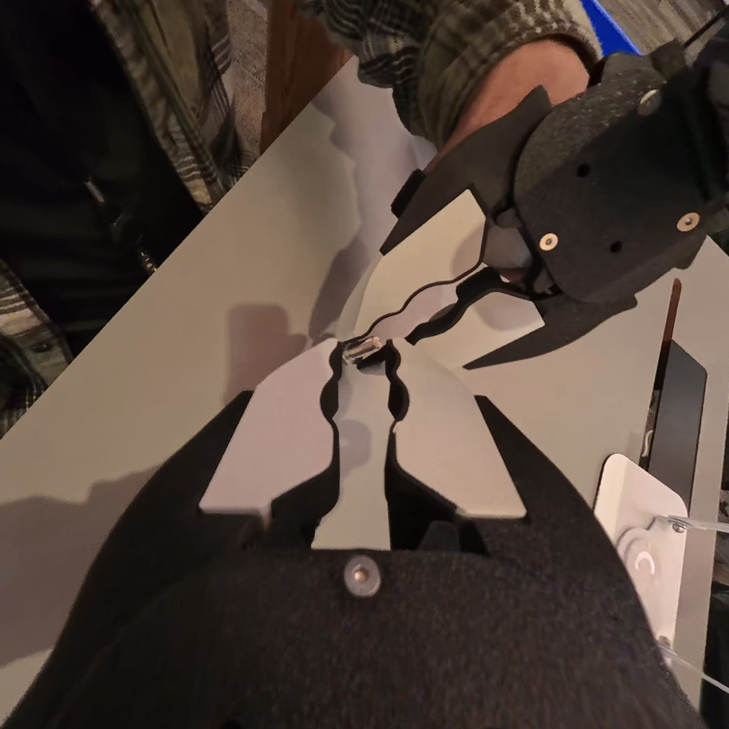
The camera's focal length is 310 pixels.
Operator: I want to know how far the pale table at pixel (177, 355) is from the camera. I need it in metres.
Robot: 0.24 metres.
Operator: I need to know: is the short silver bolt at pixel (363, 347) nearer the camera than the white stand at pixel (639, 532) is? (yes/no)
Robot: Yes.
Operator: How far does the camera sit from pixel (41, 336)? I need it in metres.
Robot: 0.22 metres.
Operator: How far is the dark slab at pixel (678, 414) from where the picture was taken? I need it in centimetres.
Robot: 45 centimetres.
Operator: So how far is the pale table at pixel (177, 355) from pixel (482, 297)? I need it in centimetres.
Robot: 23 centimetres.
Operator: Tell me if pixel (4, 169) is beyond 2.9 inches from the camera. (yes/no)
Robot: Yes.
